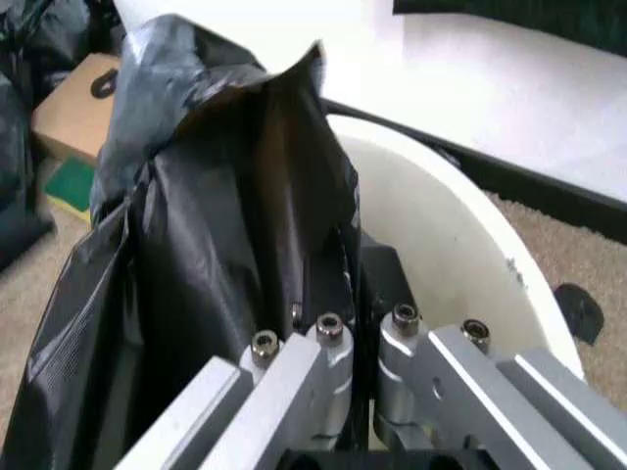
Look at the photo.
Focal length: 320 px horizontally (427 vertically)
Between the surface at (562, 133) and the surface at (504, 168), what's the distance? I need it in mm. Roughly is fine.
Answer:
Roughly 81 millimetres
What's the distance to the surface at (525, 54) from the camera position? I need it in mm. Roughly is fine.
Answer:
Roughly 387 millimetres
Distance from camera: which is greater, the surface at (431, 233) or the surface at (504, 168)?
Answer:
The surface at (504, 168)
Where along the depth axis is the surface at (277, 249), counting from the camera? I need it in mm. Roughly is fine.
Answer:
Roughly 129 millimetres
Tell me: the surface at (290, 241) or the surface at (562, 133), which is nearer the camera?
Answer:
The surface at (290, 241)
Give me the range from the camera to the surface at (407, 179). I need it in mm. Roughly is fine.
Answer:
Roughly 214 millimetres
